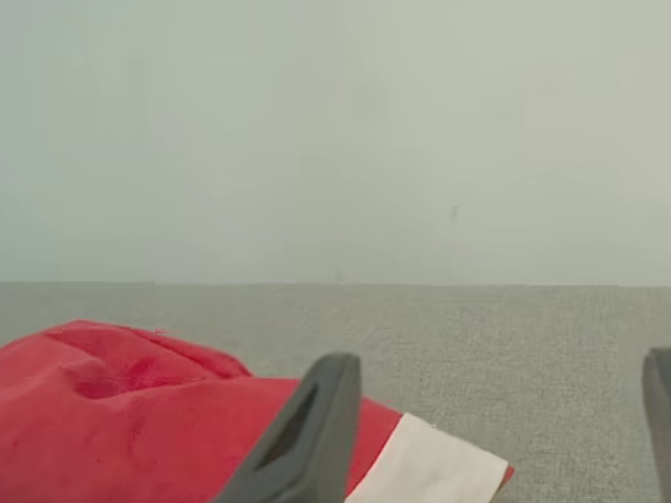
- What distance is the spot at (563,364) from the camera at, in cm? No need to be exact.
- It's about 35 centimeters away.
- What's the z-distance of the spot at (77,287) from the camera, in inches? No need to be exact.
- I'd estimate 22 inches.
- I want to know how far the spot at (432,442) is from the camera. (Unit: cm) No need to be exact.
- Its depth is about 22 centimeters.
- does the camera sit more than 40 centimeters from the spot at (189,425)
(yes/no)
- No
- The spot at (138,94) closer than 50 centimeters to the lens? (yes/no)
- No
